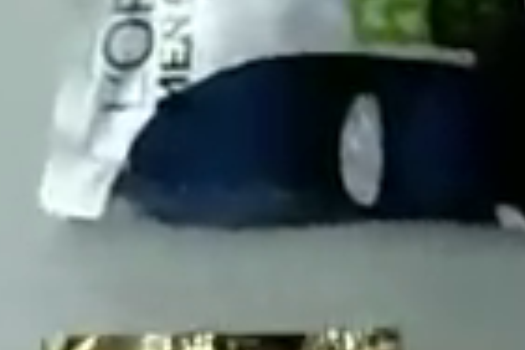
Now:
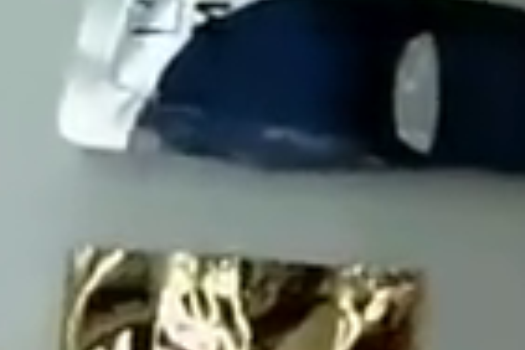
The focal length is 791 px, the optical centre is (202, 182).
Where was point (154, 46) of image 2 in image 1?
[123, 120]
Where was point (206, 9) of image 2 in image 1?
[167, 84]
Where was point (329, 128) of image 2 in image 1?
[283, 188]
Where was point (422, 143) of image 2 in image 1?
[368, 196]
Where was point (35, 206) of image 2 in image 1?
[23, 272]
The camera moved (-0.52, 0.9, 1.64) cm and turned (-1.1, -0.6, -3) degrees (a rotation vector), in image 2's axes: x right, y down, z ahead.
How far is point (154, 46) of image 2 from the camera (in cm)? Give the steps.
Match in image 1: (123, 120)
Lens distortion: small
With the camera's turn undone = (123, 120) rotated by (1.1, 0.6, 3) degrees = (135, 101)
Shift in y = 101 − 46 = 55 px
Pixels from centre = 101 − 182 = -81 px
Depth = (focal length × move down − pixels from centre × move ahead) ÷ shift = (791 × 0.9 − (-81) × 1.64) ÷ 55 = (711.9 − (-132.84)) ÷ 55 = 844.74 ÷ 55 = 15.4 cm
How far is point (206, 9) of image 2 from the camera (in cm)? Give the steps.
Match in image 1: (167, 84)
Lens distortion: small
With the camera's turn undone = (167, 84) rotated by (1.1, 0.6, 3) degrees = (181, 67)
Shift in y = 67 − 9 = 58 px
Pixels from centre = 67 − 182 = -115 px
Depth = (focal length × move down − pixels from centre × move ahead) ÷ shift = (791 × 0.9 − (-115) × 1.64) ÷ 58 = (711.9 − (-188.6)) ÷ 58 = 900.5 ÷ 58 = 15.5 cm
